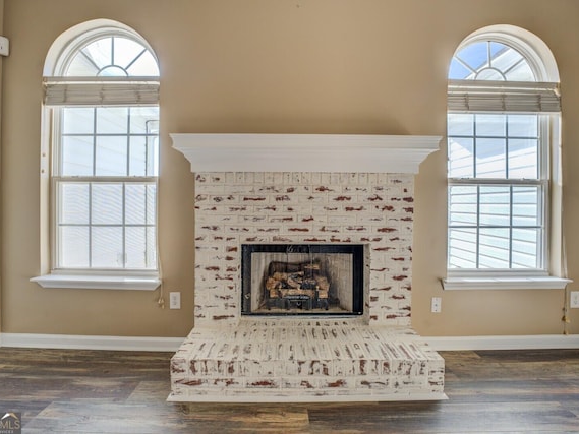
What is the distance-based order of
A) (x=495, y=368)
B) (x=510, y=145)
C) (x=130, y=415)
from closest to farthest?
(x=130, y=415) < (x=495, y=368) < (x=510, y=145)

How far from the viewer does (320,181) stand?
2.43m

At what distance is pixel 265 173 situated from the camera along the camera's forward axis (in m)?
2.41

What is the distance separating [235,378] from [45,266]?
186 centimetres

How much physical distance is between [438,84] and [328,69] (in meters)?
0.87

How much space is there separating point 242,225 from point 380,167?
1099mm

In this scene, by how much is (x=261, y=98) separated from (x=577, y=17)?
2611 mm

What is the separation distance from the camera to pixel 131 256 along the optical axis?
8.72ft

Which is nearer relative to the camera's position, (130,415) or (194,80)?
(130,415)

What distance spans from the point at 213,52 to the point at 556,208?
9.88ft

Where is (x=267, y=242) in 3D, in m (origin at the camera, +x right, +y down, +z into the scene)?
(-0.17, 0.19, 2.45)

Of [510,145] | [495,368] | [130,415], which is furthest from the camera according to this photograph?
[510,145]

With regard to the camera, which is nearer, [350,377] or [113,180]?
[350,377]

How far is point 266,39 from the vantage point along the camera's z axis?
8.27 ft

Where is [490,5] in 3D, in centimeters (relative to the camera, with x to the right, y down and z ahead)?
(158, -166, 262)

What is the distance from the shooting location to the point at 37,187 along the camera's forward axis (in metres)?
2.54

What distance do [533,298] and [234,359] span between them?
241 cm

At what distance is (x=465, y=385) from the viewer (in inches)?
83.4

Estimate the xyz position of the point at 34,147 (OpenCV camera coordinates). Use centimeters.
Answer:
(-201, -55, 254)

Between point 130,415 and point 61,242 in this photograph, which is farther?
point 61,242

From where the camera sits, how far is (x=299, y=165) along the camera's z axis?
2.38 meters

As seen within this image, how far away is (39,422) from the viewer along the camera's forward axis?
1696 mm

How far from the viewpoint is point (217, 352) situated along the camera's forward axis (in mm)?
2033
